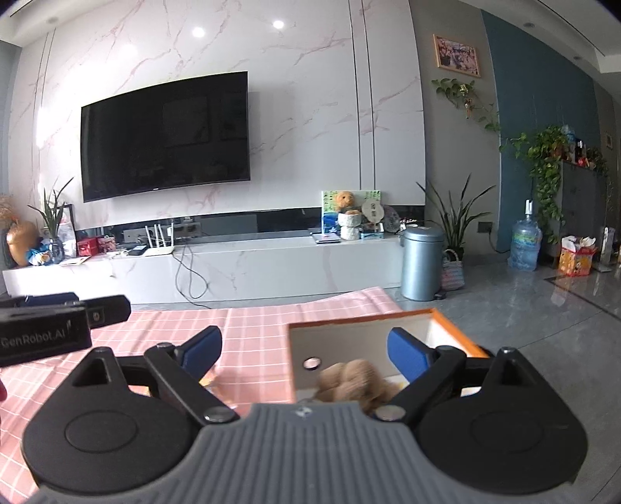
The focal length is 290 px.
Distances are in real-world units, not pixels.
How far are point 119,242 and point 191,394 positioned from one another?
214.7 centimetres

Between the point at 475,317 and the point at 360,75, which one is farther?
the point at 360,75

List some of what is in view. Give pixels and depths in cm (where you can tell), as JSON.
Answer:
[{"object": "orange-rimmed storage box", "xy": [454, 330], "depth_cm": 32.9}, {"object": "wall TV", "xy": [167, 135], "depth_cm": 151.9}, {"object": "grey bin", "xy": [420, 264], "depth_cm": 154.4}, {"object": "water jug", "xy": [524, 244]}, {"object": "white TV console", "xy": [252, 267], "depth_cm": 165.2}, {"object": "brown plush bear", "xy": [353, 381], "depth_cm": 25.4}]

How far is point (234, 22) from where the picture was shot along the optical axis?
4.674 feet

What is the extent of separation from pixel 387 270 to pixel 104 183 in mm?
1932

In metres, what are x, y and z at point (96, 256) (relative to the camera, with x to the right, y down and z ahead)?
(-1.462, -0.036, 1.658)

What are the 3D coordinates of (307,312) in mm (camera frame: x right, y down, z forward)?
(4, 113, 648)

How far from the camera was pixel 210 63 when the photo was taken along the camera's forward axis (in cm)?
150.4

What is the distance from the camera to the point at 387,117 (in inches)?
68.24

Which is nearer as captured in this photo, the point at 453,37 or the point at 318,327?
the point at 318,327

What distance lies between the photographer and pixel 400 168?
1.84 metres

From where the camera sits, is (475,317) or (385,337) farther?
(475,317)

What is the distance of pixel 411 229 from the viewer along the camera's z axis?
63.31 inches

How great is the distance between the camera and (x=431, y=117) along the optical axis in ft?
5.83

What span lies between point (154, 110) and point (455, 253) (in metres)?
2.11

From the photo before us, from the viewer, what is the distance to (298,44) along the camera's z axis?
152.8 centimetres

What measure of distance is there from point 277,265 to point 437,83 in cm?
175.2

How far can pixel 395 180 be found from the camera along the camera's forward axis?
1.86 metres
